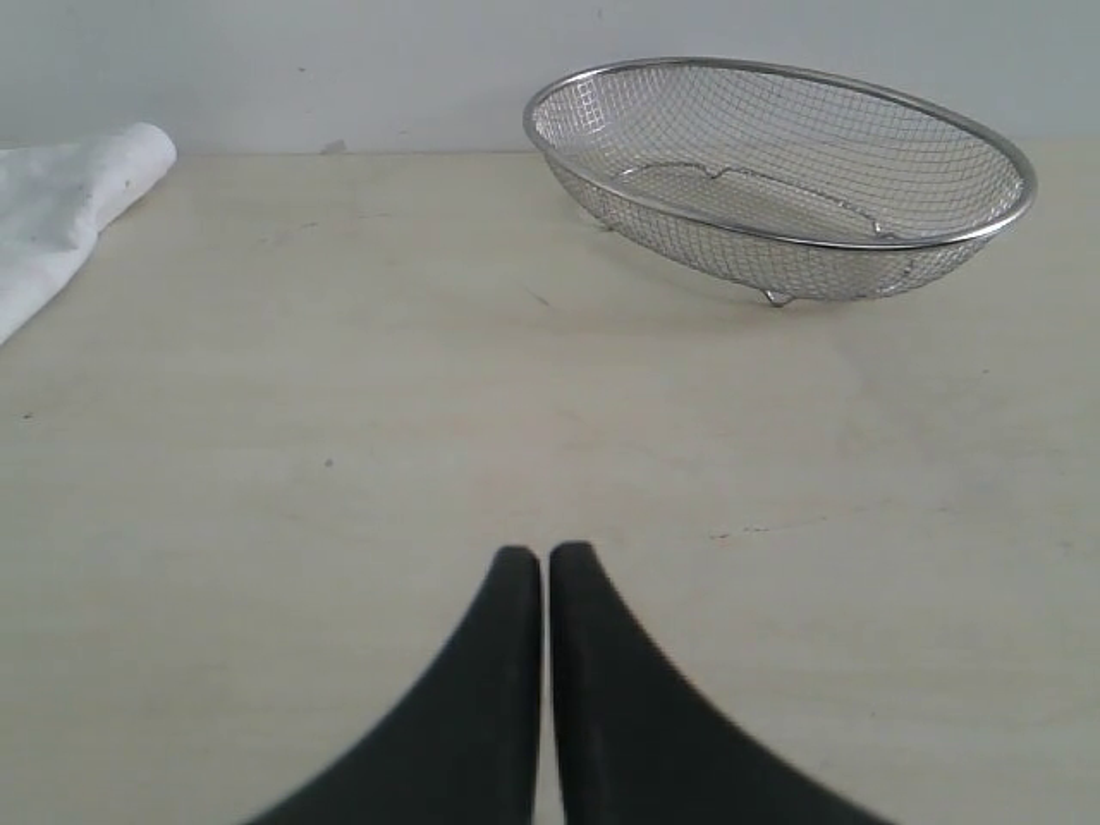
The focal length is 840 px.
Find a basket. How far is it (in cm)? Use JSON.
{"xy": [788, 181], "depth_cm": 61.7}
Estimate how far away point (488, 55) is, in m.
0.63
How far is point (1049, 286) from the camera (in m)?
0.50
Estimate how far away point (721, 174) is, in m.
0.63
